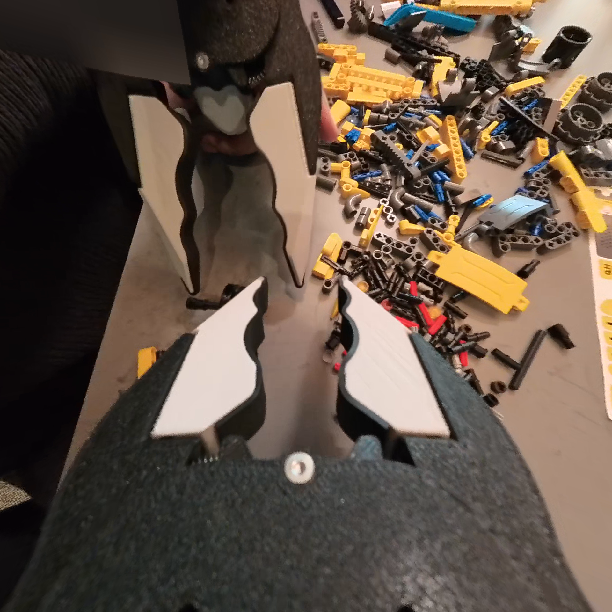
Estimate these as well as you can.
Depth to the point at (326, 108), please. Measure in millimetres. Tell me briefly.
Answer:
Along the camera's viewing axis, the point at (326, 108) is 145 millimetres out.
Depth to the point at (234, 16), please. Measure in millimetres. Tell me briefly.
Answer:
Along the camera's viewing axis, the point at (234, 16) is 108 millimetres out.
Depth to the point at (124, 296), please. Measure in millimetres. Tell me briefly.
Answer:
Along the camera's viewing axis, the point at (124, 296) is 179 millimetres out.
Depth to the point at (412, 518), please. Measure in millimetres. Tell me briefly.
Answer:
Along the camera's viewing axis, the point at (412, 518) is 45 millimetres out.
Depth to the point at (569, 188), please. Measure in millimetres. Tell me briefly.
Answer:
Along the camera's viewing axis, the point at (569, 188) is 209 millimetres out.
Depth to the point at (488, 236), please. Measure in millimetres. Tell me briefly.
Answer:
Along the camera's viewing axis, the point at (488, 236) is 197 millimetres out.
